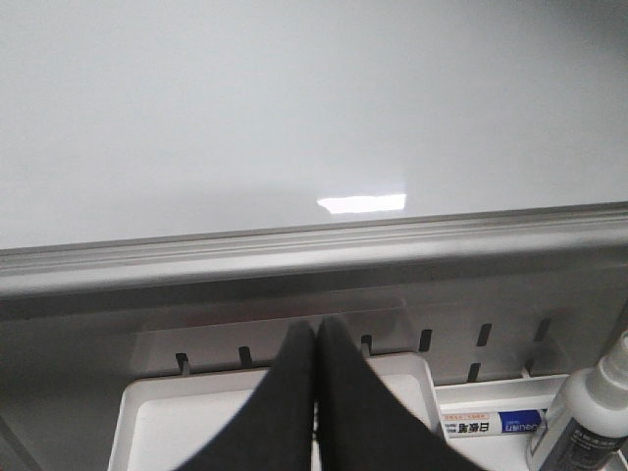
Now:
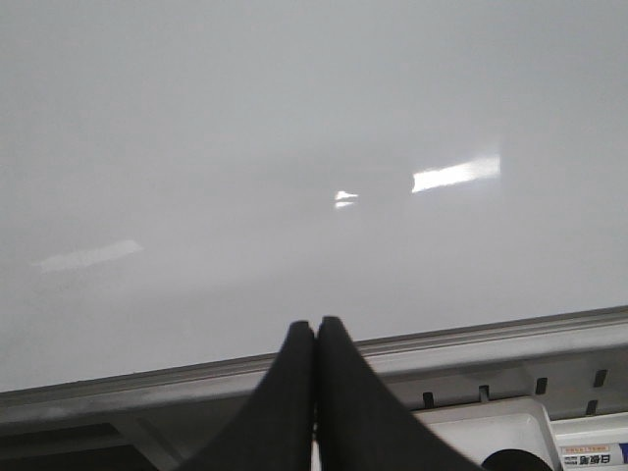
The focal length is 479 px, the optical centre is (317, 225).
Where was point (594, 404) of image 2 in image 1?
[476, 369]
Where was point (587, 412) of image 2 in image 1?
[468, 379]
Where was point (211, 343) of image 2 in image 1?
[32, 222]
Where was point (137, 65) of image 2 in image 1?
out of view
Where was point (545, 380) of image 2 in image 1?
[429, 332]
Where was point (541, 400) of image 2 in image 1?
[424, 359]
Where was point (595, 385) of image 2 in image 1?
[478, 343]
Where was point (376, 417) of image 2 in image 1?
on the gripper
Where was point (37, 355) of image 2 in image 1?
out of view
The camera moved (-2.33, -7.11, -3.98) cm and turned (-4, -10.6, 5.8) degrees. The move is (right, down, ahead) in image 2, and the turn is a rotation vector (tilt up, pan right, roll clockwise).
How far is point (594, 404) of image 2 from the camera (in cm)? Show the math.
Same point in image 1: (476, 369)
Lens distortion: small
Without the rotation = (476, 369) rotated by (4, 10.6, -5.8) degrees = (592, 321)
Parallax in y = 321 - 404 = -83 px
Pixels from centre = 321 - 225 = 96 px
Depth = (focal length * move down - pixels from centre * move ahead) / parallax = (479 * (-7.11) - 96 * (-3.98)) / (-83) = (-3405.69 - (-382.08)) / (-83) = -3023.61 / (-83) = 36.4 cm
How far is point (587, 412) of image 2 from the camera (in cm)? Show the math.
Same point in image 1: (468, 379)
Lens distortion: small
Without the rotation = (468, 379) rotated by (4, 10.6, -5.8) degrees = (583, 332)
Parallax in y = 332 - 412 = -80 px
Pixels from centre = 332 - 225 = 107 px
Depth = (focal length * move down - pixels from centre * move ahead) / parallax = (479 * (-7.11) - 107 * (-3.98)) / (-80) = (-3405.69 - (-425.86)) / (-80) = -2979.83 / (-80) = 37.2 cm
